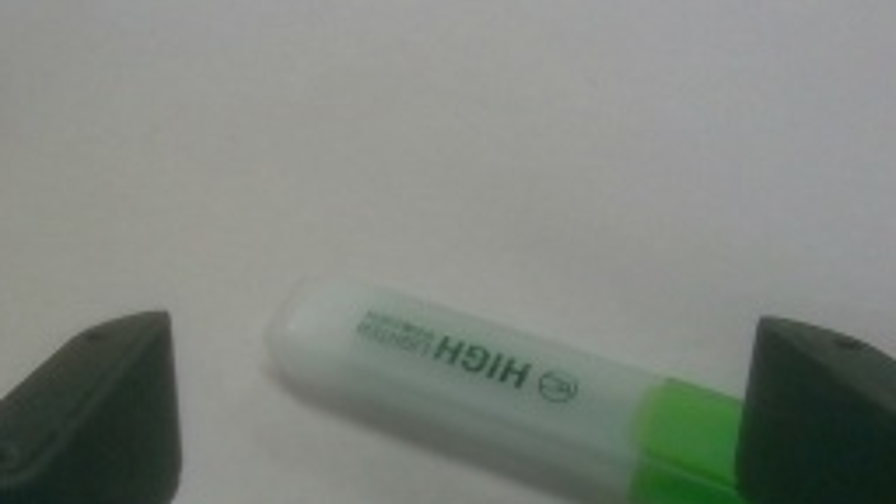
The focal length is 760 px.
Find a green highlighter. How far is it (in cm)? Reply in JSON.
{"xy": [628, 432], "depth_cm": 13.6}
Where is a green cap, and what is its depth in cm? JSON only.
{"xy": [684, 432], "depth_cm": 13.3}
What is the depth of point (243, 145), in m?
0.22
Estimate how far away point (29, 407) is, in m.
0.07
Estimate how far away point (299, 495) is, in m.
0.16
